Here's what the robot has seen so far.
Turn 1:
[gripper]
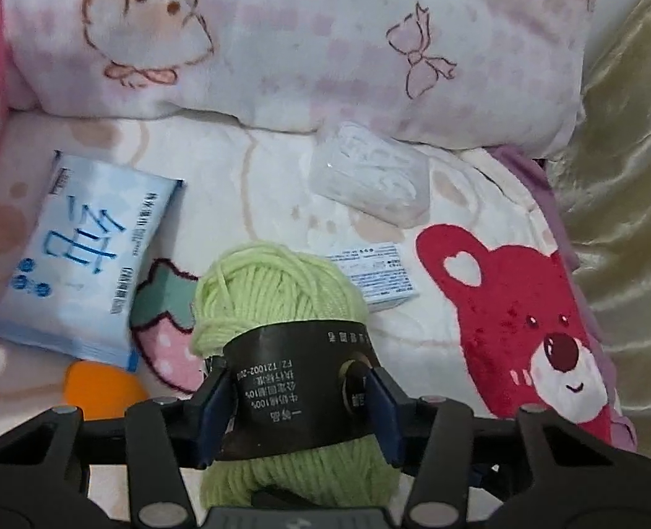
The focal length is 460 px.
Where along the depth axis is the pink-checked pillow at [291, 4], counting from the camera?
285 millimetres.

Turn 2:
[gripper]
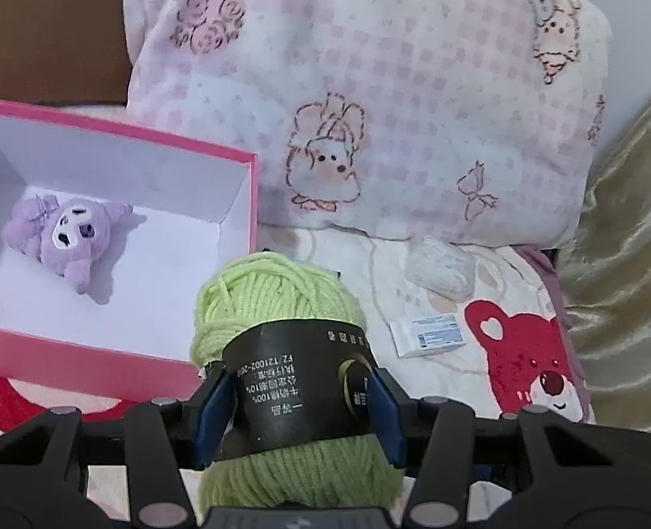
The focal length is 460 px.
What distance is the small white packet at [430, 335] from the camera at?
499 millimetres.

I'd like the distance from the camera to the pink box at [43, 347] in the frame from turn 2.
252 millimetres.

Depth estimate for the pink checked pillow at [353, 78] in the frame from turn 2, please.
461 millimetres.

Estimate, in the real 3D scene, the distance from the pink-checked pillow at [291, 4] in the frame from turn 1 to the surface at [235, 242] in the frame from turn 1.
171 millimetres.

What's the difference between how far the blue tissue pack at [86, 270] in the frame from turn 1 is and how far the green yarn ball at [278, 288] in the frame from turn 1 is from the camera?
43 millimetres.

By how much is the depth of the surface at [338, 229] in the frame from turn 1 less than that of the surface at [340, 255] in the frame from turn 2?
199 millimetres.

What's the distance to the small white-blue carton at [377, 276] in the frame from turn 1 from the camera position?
295 millimetres.

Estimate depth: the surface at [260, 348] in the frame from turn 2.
145 millimetres.

